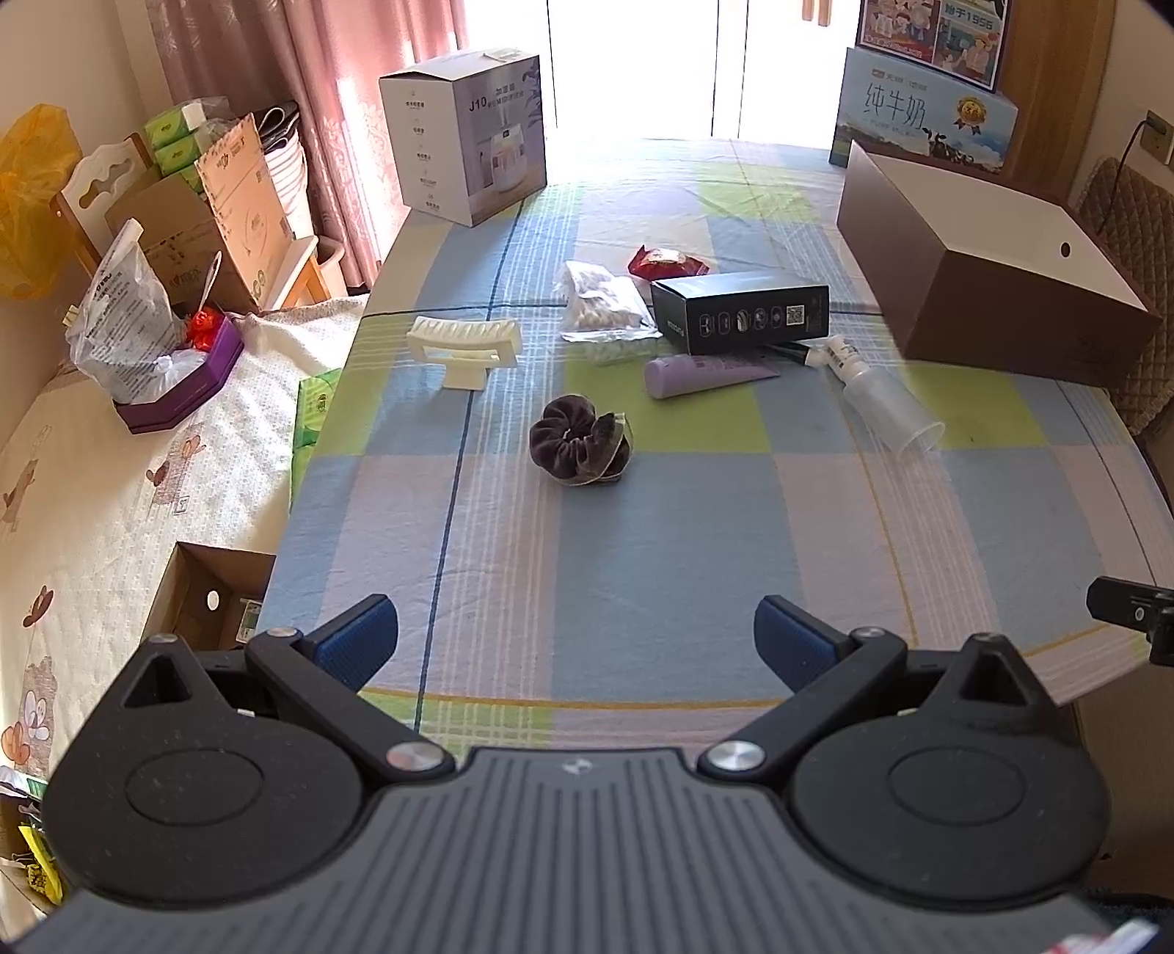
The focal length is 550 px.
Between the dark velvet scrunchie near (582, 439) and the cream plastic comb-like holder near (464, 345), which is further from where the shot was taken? cream plastic comb-like holder
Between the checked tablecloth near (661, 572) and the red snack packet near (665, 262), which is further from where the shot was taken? red snack packet
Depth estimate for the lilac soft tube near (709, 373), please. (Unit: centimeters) 40.0
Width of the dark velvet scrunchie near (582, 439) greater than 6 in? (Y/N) N
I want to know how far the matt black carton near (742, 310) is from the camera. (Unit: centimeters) 39.1
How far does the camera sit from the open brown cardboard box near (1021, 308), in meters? 0.357
